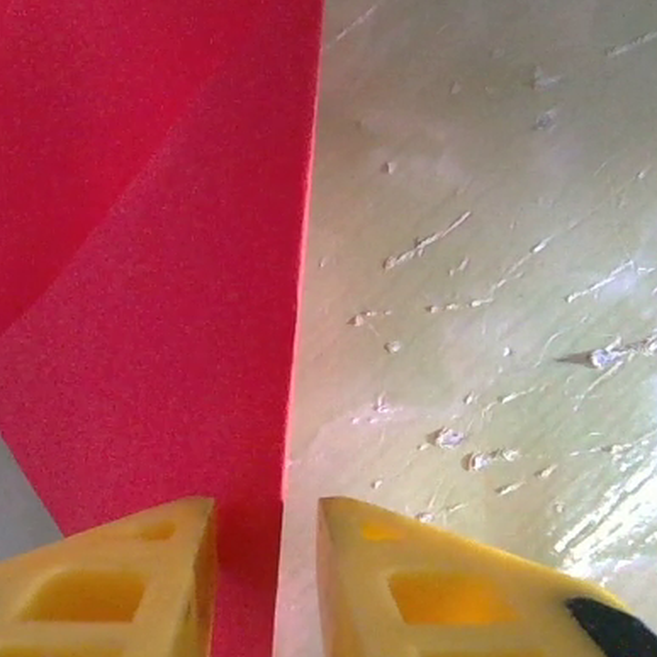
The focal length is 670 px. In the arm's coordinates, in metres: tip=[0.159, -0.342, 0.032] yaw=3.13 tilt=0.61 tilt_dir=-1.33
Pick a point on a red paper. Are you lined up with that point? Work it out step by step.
Red paper: pixel (67, 104)
Where the gripper would land if it went straight down: (277, 474)
Gap right in the picture ≈ -0.039 m
Gap up in the picture ≈ 0.064 m
Picture right, in the arm's axes = (cos(yaw), sin(yaw)) = (cos(3.13), sin(3.13)) = (-1.000, 0.012)
Picture up, in the arm's axes = (-sin(yaw), cos(yaw)) = (-0.012, -1.000)
Move = gap right × picture right + gap up × picture up = -0.039 × (-1.000, 0.012) + 0.064 × (-0.012, -1.000) = (0.038, -0.064) m
New position = tip + move = (0.159, -0.342) + (0.038, -0.064) = (0.197, -0.406) m
Length of the move = √(0.038² + (-0.064)²) = 0.074 m
Lined up (within 0.02 m)? 0.074 ≥ 0.02, so no
